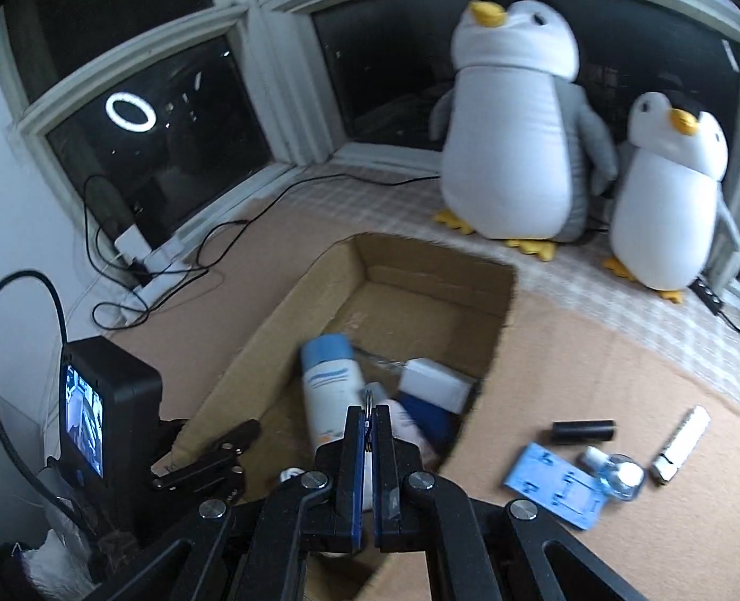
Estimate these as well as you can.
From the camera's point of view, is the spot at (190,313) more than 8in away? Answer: yes
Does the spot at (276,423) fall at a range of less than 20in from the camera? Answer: yes
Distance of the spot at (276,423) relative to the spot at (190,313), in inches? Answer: 8.9
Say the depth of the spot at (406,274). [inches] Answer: 12.3
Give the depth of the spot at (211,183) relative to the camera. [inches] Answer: 21.5
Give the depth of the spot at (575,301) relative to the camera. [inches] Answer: 11.0
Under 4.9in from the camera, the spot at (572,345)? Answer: no
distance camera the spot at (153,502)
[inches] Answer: 4.7
